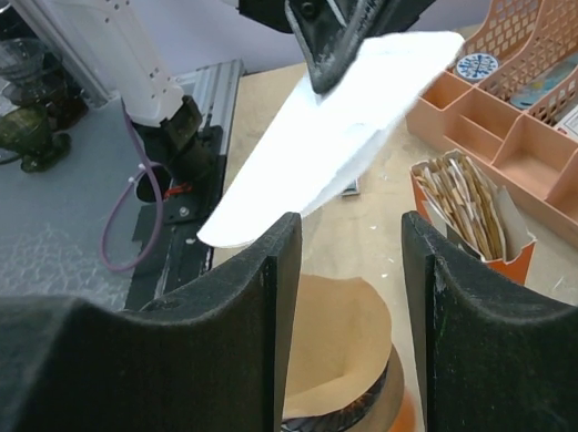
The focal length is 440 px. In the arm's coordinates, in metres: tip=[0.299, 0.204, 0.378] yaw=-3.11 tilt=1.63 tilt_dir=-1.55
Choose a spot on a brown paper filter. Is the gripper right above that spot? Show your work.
Brown paper filter: pixel (331, 343)
Going straight down, the gripper lands: below the image
Gap right in the image ≈ -0.042 m
Gap up in the image ≈ 0.011 m
Image right, in the arm's axes = (cos(yaw), sin(yaw)) = (cos(-3.11), sin(-3.11)) = (-1.000, -0.032)
Image up, in the arm's axes = (-sin(yaw), cos(yaw)) = (0.032, -1.000)
Move = gap right × image right + gap up × image up = -0.042 × (-1.000, -0.032) + 0.011 × (0.032, -1.000) = (0.042, -0.010) m
Goal = tip + move = (0.299, 0.204) + (0.042, -0.010) = (0.341, 0.194) m
Length of the move = √(0.042² + (-0.010)²) = 0.043 m
Lined up (within 0.02 m)? 0.043 ≥ 0.02, so no
